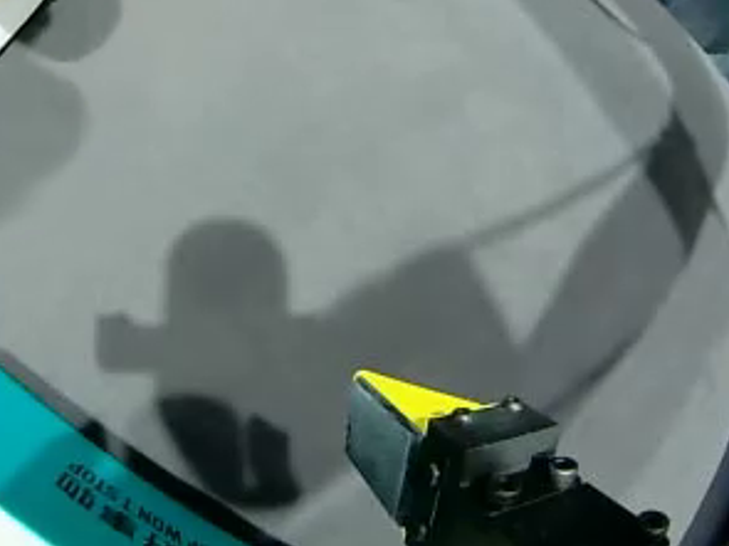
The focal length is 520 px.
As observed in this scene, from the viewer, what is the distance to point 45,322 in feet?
0.874

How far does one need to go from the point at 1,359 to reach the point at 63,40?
216 mm

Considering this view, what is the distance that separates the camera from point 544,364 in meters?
0.370

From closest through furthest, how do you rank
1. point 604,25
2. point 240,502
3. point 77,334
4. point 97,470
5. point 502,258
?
point 97,470, point 77,334, point 240,502, point 502,258, point 604,25

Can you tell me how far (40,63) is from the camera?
0.894 ft

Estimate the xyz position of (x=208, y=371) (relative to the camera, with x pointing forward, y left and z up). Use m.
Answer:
(0.296, 0.089, -0.060)

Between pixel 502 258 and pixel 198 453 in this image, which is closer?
pixel 198 453

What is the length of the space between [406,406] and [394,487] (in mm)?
16

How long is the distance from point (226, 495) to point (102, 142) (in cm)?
23.4

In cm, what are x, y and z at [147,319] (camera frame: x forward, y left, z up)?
(28.6, 12.5, -3.0)

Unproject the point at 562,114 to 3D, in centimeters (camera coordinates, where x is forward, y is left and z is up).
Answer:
(39.4, -16.9, 11.7)

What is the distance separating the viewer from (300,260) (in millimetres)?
318

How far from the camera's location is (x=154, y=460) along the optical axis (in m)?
0.282

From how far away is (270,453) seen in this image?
30.4cm

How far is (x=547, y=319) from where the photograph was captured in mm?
373

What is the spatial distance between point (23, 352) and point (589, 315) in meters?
0.397

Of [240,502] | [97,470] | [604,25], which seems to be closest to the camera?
[97,470]

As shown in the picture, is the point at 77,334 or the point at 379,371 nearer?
the point at 77,334

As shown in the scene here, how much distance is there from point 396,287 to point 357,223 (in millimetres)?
48

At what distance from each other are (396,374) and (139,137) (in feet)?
0.724

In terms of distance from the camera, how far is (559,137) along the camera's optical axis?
1.281 feet

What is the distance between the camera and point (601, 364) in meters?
0.388

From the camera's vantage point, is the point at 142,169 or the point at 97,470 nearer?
the point at 97,470
